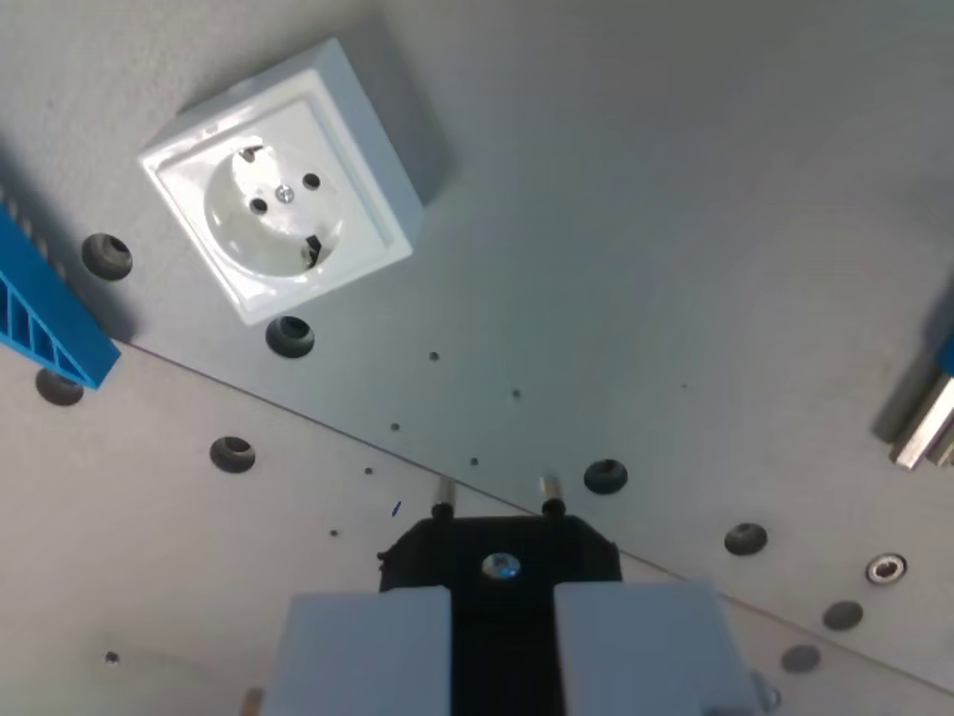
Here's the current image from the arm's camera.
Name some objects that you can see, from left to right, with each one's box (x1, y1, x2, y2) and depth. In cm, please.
blue plastic part: [0, 210, 119, 389]; 30.5 cm
white power socket: [140, 39, 423, 325]; 28.3 cm

